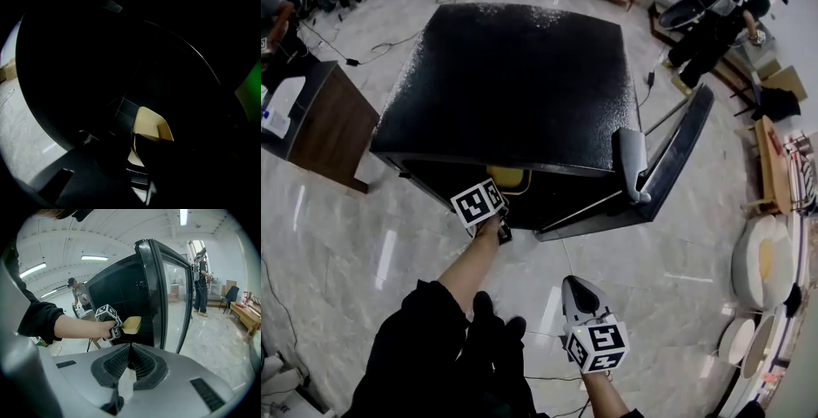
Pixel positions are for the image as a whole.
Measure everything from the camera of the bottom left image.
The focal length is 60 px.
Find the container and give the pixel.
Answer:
[131,324]

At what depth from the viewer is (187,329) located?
0.39 meters

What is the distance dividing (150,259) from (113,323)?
0.27 meters

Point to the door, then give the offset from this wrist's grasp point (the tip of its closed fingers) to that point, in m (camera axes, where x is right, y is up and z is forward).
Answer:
[157,291], offset (0.070, 0.106, 0.031)

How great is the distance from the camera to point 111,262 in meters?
3.01

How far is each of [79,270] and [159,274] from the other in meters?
4.39

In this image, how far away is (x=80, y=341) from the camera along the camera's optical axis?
1530 millimetres

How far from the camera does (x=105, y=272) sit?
0.711 ft

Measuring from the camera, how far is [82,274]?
2960 mm

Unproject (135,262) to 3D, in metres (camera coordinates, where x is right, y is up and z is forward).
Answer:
(0.016, 0.162, 0.165)

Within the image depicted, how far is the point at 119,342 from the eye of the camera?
463 mm

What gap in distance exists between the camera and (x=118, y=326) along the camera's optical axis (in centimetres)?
29.2

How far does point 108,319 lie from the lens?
0.28 meters

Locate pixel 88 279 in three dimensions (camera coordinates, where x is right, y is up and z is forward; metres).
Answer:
(-3.271, 2.599, 3.834)

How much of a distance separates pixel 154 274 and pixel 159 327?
0.15 m

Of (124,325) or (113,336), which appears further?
(124,325)

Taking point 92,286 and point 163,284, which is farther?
point 92,286

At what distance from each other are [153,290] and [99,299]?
0.33 m

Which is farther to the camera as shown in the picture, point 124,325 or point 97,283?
point 124,325
